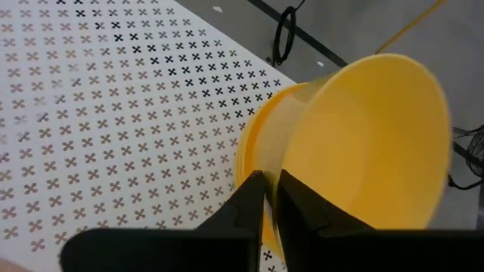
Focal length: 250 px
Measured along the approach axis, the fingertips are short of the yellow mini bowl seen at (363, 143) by 54 mm.
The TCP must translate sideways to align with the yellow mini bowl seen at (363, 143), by 69 mm right.
